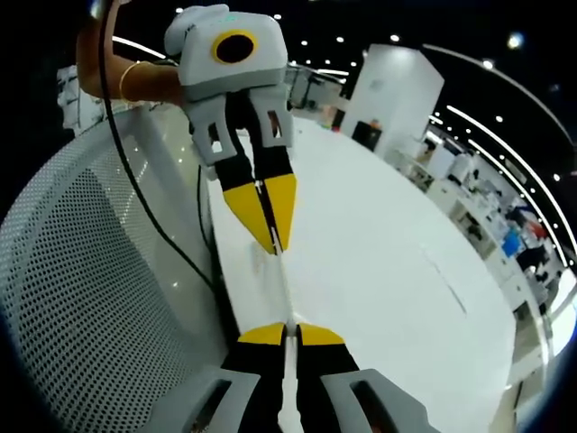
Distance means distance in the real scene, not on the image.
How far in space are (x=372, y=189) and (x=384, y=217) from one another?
7.83 inches

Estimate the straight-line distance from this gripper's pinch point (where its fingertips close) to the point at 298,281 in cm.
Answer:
20.2

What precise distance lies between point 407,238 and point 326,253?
33.4 cm

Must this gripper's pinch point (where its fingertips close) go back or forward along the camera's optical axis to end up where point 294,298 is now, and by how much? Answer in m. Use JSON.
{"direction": "forward", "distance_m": 0.172}

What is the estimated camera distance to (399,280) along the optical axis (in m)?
0.39

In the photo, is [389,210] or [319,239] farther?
[389,210]

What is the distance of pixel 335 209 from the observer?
1.746 ft

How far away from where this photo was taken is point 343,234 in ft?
1.49

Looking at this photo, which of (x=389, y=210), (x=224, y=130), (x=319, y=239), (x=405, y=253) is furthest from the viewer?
(x=389, y=210)

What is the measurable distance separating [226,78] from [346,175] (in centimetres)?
72.7

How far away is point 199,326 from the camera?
22.2 cm

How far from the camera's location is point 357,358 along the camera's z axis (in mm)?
238

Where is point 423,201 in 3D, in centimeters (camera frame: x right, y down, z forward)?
(76.7, -15.2, 88.9)

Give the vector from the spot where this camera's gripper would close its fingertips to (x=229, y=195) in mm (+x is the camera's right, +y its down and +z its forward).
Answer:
(-54, -79, 2)

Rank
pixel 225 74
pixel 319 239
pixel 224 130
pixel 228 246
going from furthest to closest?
pixel 319 239
pixel 228 246
pixel 224 130
pixel 225 74

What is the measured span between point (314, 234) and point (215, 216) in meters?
0.22

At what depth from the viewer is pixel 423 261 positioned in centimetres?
47.0

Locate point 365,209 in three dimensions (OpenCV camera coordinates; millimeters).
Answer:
(248, -60, 586)

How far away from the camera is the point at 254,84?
115 mm

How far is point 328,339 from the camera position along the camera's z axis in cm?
7.8

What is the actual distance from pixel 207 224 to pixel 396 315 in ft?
1.42

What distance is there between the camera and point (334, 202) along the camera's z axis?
55.9 cm

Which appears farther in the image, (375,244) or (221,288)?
(375,244)

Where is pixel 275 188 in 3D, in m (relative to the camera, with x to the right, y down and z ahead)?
(-0.010, -0.028, 0.134)

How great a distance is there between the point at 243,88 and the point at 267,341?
0.564 ft

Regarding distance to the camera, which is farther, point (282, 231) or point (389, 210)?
point (389, 210)

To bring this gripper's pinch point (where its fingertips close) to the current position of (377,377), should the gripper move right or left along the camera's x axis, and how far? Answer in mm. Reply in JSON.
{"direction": "right", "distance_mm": 20}
